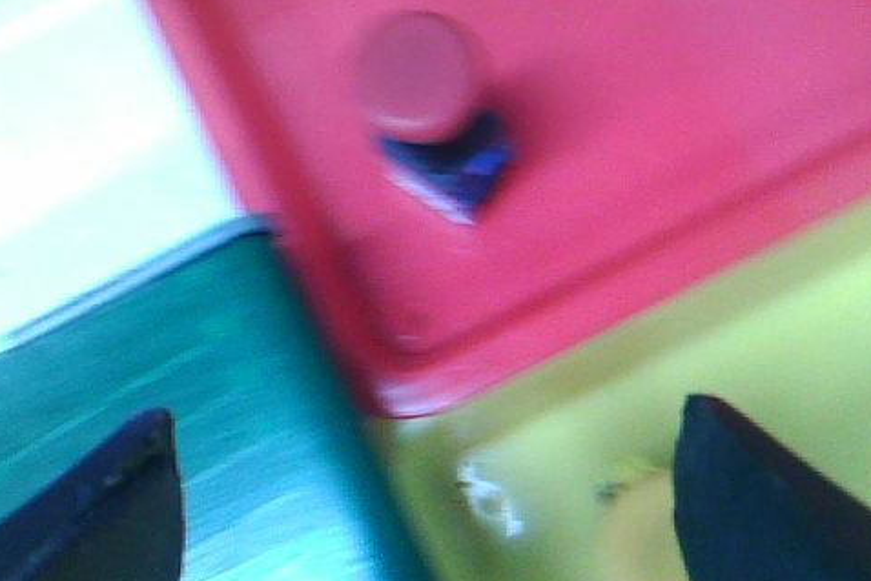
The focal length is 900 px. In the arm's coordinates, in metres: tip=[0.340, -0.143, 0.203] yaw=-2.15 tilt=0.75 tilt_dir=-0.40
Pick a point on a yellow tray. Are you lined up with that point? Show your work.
Yellow tray: pixel (859, 337)
Where the gripper would land if lowered straight down: (536, 534)
Error right in the picture ≈ 0.104 m
Error up in the picture ≈ 0.056 m
Picture right, in the arm's axes = (cos(yaw), sin(yaw)) = (cos(-2.15), sin(-2.15)) = (-0.547, -0.837)
Picture up, in the arm's axes = (-sin(yaw), cos(yaw)) = (0.837, -0.547)
Move = error right * picture right + error up * picture up = 0.104 * (-0.547, -0.837) + 0.056 * (0.837, -0.547) = (-0.010, -0.118) m
New position = tip + move = (0.340, -0.143) + (-0.010, -0.118) = (0.330, -0.261) m
Length of the move = sqrt((-0.010)^2 + (-0.118)^2) = 0.118 m
Lined up (within 0.02 m)? 0.118 >= 0.02, so no
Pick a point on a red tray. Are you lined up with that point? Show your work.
Red tray: pixel (738, 15)
Where the gripper would land if lowered straight down: (536, 534)
Error right in the picture ≈ 0.082 m
Error up in the picture ≈ 0.172 m
Picture right, in the arm's axes = (cos(yaw), sin(yaw)) = (cos(-2.15), sin(-2.15)) = (-0.547, -0.837)
Picture up, in the arm's axes = (-sin(yaw), cos(yaw)) = (0.837, -0.547)
Move = error right * picture right + error up * picture up = 0.082 * (-0.547, -0.837) + 0.172 * (0.837, -0.547) = (0.099, -0.163) m
New position = tip + move = (0.340, -0.143) + (0.099, -0.163) = (0.439, -0.306) m
Length of the move = sqrt(0.099^2 + (-0.163)^2) = 0.191 m
Lined up (within 0.02 m)? 0.191 >= 0.02, so no
